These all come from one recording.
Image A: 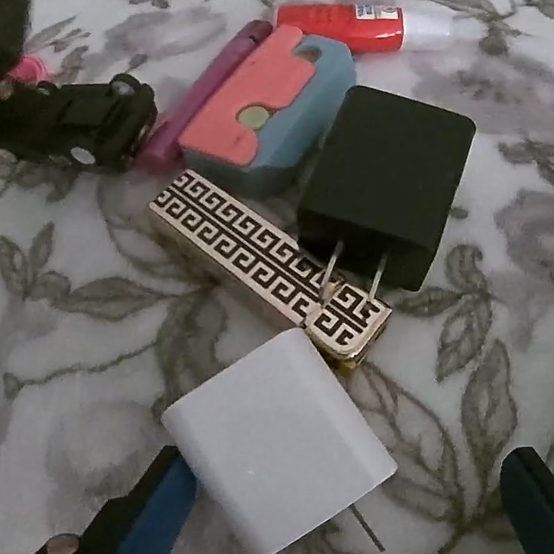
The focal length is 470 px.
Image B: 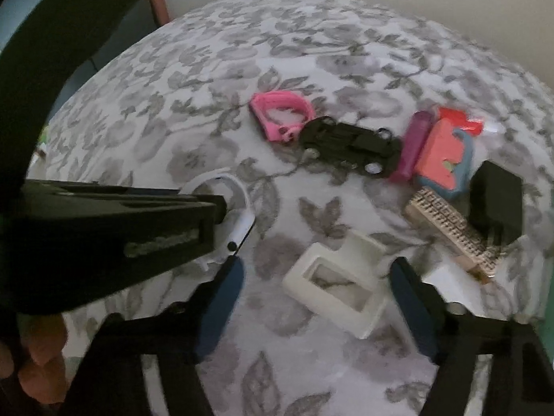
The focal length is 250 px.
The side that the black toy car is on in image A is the left.
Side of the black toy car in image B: right.
